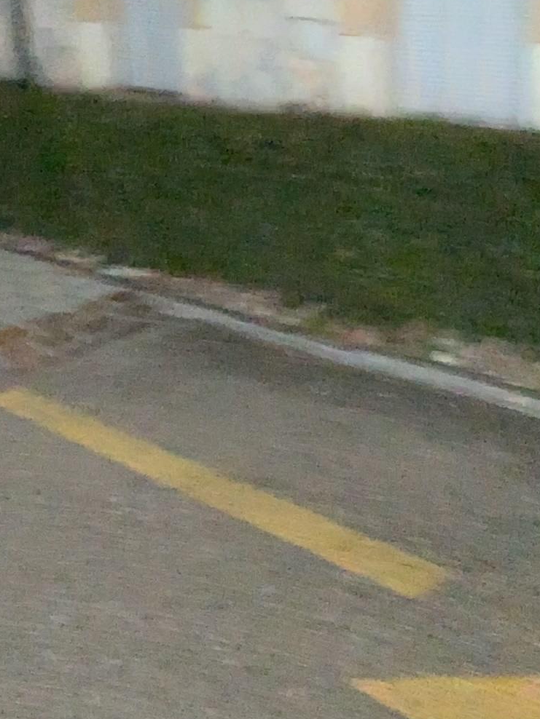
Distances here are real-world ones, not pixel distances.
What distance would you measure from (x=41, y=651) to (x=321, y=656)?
24.3 inches

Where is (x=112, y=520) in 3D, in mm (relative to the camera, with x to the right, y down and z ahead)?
(-429, 438, 3192)

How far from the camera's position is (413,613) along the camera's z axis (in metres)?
2.67

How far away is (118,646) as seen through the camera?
2617 millimetres

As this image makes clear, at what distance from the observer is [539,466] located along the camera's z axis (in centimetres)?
333

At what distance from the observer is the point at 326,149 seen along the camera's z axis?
3.91 m

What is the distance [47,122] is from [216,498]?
228cm

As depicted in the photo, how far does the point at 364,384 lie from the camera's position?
3.93m

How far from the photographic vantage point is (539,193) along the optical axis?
139 inches

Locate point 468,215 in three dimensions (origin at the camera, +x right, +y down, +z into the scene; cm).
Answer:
(63, -46, 369)

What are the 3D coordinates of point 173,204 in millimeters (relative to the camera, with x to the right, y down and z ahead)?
(-379, -610, 4504)

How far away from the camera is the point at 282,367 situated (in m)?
4.11

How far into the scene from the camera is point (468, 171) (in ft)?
11.9

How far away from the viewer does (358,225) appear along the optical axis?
399 centimetres
